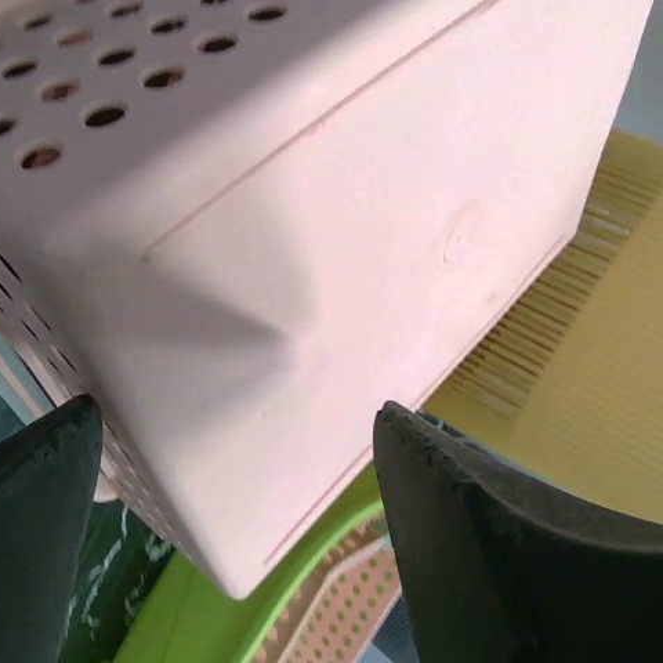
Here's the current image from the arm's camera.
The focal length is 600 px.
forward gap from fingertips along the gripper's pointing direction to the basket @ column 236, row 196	10 millimetres
